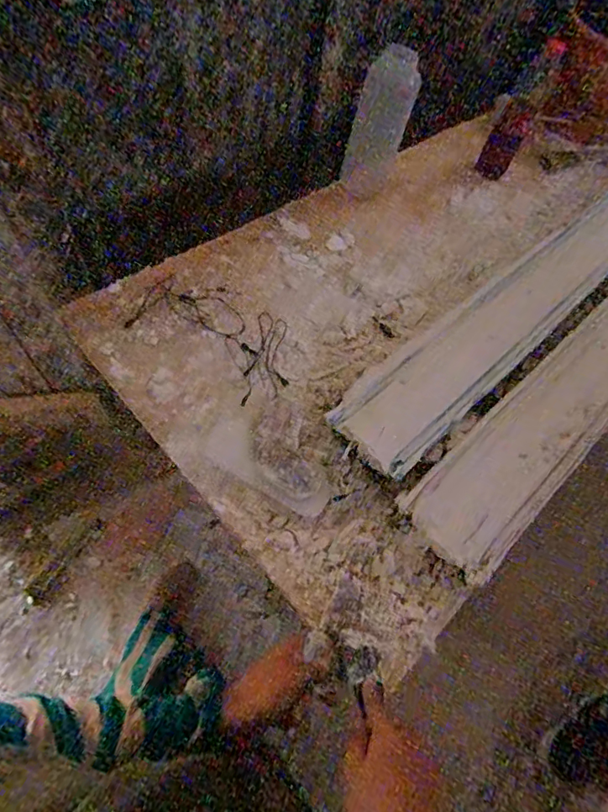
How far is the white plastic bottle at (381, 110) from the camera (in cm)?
82.4
